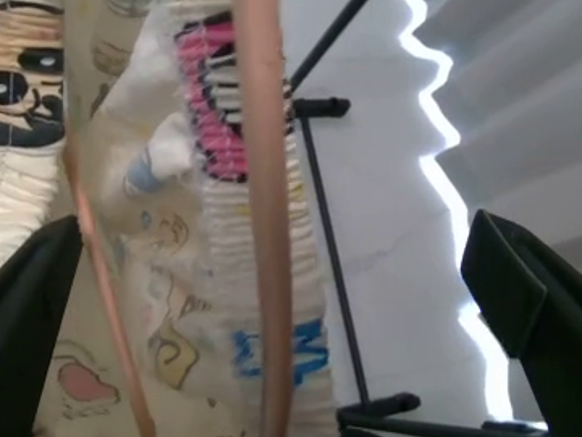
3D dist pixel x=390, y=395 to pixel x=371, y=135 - 63 cm
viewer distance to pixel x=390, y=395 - 119 cm
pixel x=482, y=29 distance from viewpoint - 143 cm
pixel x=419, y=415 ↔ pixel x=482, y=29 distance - 97 cm
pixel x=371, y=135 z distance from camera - 136 cm
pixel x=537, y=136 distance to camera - 130 cm
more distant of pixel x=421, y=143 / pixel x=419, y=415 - Pixel x=421, y=143
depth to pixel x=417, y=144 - 141 cm
